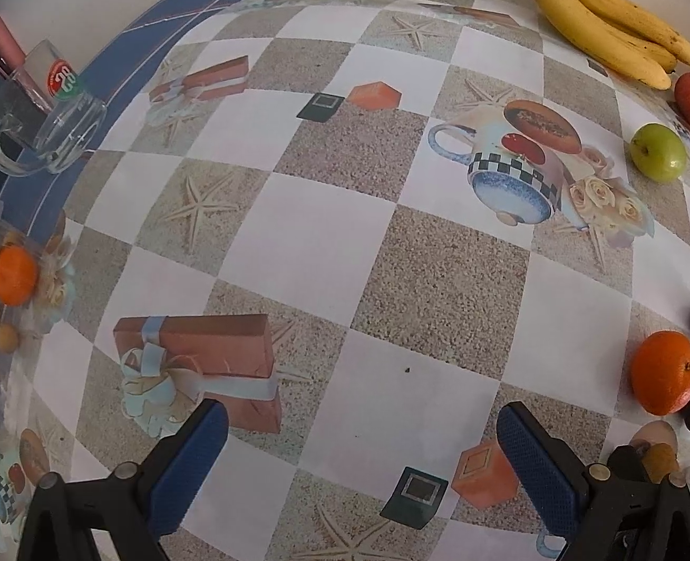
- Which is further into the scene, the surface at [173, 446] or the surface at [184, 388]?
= surface at [184, 388]
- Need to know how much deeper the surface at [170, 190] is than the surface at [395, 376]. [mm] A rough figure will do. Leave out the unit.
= 43
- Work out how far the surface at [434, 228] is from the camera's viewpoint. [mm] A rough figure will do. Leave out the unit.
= 140
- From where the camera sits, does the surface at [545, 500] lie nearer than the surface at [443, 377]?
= Yep.
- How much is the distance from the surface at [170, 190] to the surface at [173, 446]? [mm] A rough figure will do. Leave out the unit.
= 147
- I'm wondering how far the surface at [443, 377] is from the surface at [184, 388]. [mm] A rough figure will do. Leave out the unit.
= 114
